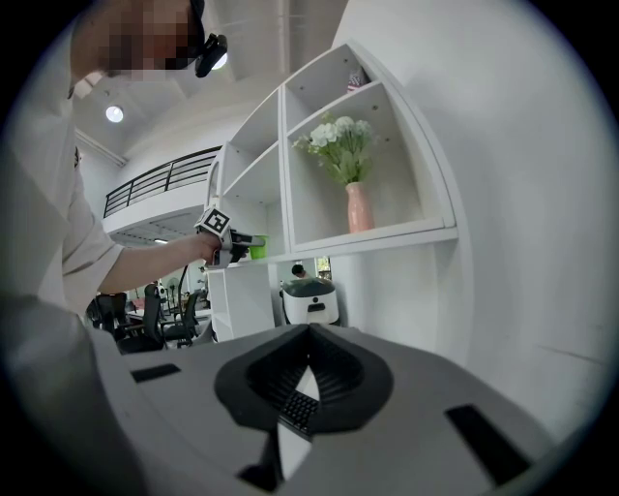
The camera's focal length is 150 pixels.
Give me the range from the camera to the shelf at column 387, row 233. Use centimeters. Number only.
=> 19.1
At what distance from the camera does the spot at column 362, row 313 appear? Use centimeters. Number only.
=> 103.5
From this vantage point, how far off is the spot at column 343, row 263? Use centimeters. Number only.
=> 142.6
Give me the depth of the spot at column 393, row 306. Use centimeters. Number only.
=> 62.8
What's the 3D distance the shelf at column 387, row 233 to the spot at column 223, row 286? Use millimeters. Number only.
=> 872
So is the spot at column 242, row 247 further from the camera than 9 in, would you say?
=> Yes.
